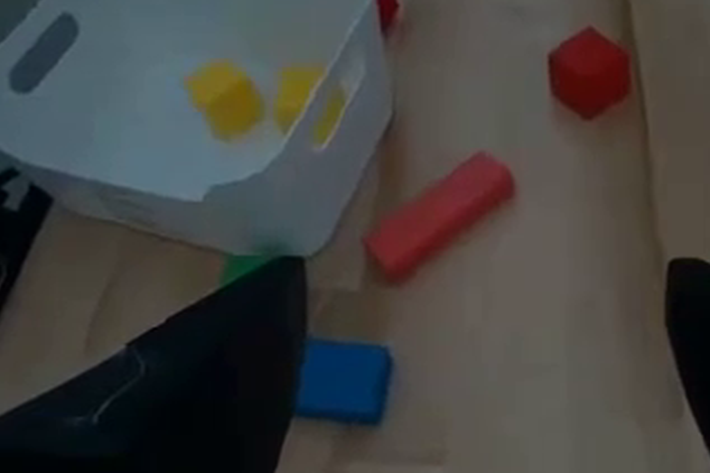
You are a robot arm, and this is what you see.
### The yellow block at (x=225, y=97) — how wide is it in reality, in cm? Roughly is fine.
It's about 3 cm across.

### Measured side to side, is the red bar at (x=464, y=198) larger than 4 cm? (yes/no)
No.

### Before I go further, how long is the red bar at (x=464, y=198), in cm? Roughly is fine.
8 cm, roughly.

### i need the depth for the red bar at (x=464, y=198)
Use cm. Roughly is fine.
It's roughly 35 cm from the lens.

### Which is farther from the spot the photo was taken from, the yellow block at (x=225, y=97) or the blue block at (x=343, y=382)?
It would be the yellow block.

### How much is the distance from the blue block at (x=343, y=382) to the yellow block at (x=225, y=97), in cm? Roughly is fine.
~18 cm

